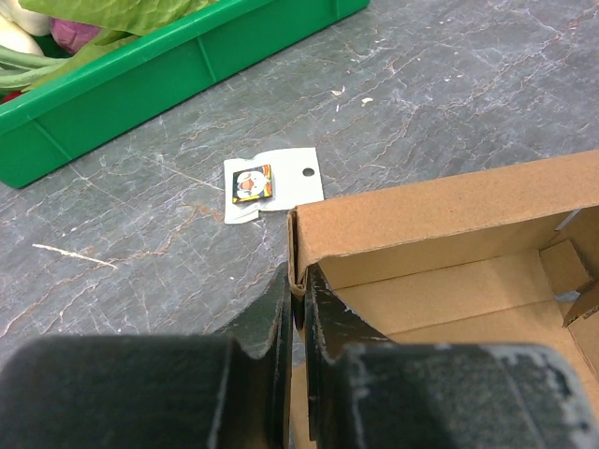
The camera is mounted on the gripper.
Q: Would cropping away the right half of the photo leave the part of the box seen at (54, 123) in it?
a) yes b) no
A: a
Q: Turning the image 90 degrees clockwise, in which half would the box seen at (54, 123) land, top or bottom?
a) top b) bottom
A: a
